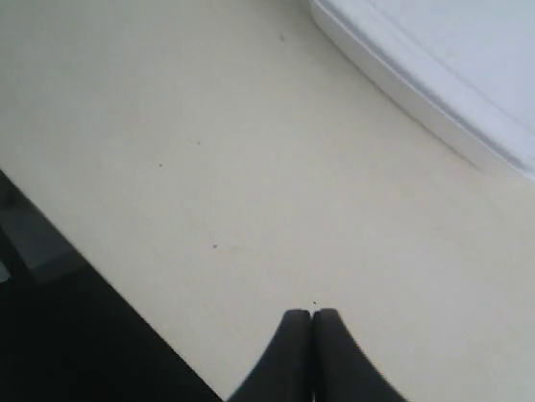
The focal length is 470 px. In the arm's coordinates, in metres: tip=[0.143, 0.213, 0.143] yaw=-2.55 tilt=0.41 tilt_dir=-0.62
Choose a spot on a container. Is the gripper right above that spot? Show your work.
Container: pixel (499, 78)
Spot straight below the gripper: (344, 277)
Error right in the image ~ 0.073 m
Error up in the image ~ 0.102 m
Image right, in the arm's axes = (cos(yaw), sin(yaw)) = (cos(-2.55), sin(-2.55)) = (-0.830, -0.558)
Image up, in the arm's axes = (-sin(yaw), cos(yaw)) = (0.558, -0.830)
Move = error right * image right + error up * image up = 0.073 * (-0.830, -0.558) + 0.102 * (0.558, -0.830) = (-0.004, -0.125) m
Goal = tip + move = (0.143, 0.213) + (-0.004, -0.125) = (0.139, 0.088) m
Distance to move = sqrt((-0.004)**2 + (-0.125)**2) = 0.125 m
Lined up (within 0.02 m)? 0.125 >= 0.02, so no
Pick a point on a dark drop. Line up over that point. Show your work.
Dark drop: pixel (58, 337)
Spot straight below the gripper: (344, 277)
Error right in the image ~ -0.195 m
Error up in the image ~ -0.048 m
Image right, in the arm's axes = (cos(yaw), sin(yaw)) = (cos(-2.55), sin(-2.55)) = (-0.830, -0.558)
Image up, in the arm's axes = (-sin(yaw), cos(yaw)) = (0.558, -0.830)
Move = error right * image right + error up * image up = -0.195 * (-0.830, -0.558) + (-0.048) * (0.558, -0.830) = (0.135, 0.149) m
Goal = tip + move = (0.143, 0.213) + (0.135, 0.149) = (0.278, 0.362) m
Distance to move = sqrt(0.135**2 + 0.149**2) = 0.201 m
Already lined up (within 0.02 m)? 0.201 >= 0.02, so no
